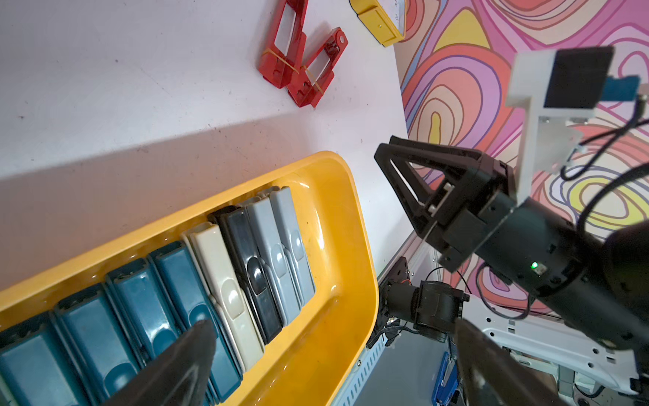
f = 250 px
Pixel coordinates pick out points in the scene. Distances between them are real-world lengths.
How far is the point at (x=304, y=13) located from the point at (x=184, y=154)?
228 millimeters
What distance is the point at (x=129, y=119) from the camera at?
202 millimeters
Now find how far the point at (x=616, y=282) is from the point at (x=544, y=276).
32 millimeters
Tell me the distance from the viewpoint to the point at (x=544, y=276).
166 millimeters
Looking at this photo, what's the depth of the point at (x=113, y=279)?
182 millimeters
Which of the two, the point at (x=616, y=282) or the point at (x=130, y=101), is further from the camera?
the point at (x=130, y=101)
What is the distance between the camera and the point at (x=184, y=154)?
233 millimeters
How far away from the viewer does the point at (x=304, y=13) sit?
313 millimeters
